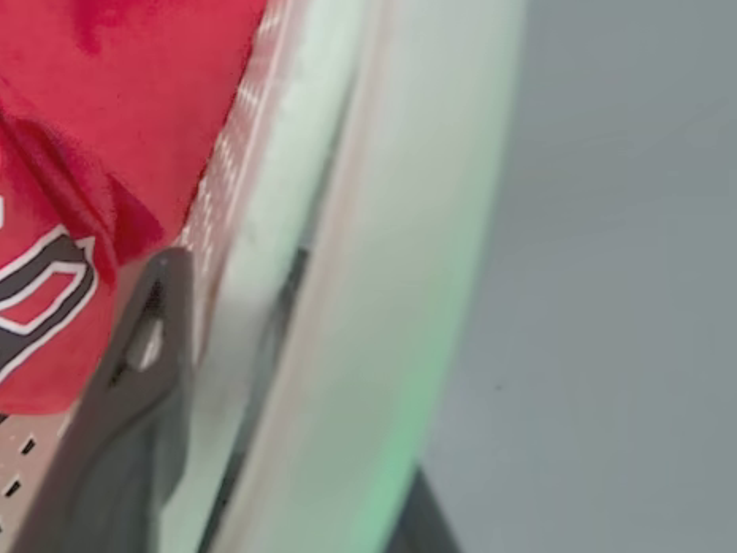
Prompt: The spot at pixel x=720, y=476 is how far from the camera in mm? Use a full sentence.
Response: From the viewpoint of this photo, the spot at pixel x=720, y=476 is 358 millimeters away.

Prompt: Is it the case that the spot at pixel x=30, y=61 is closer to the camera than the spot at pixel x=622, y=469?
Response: yes

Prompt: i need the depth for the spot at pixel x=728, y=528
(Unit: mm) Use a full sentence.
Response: Seen from the camera, the spot at pixel x=728, y=528 lies at a depth of 361 millimeters.

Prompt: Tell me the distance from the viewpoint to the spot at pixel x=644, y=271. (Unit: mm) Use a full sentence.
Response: The spot at pixel x=644, y=271 appears at a camera distance of 350 millimeters.

